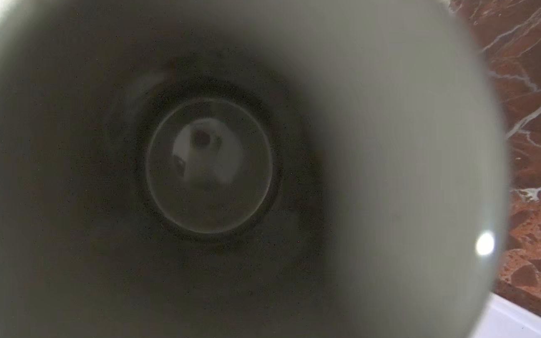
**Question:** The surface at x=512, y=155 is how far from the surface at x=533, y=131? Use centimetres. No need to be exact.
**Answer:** 2 centimetres.

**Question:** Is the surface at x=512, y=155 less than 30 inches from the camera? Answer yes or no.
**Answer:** Yes.

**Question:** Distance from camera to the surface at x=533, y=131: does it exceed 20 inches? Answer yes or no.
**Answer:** No.

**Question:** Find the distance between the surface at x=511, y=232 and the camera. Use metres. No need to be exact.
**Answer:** 0.27 metres.

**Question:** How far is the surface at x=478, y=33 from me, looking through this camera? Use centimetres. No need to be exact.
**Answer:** 39 centimetres.

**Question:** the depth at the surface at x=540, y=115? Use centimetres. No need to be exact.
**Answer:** 29 centimetres.

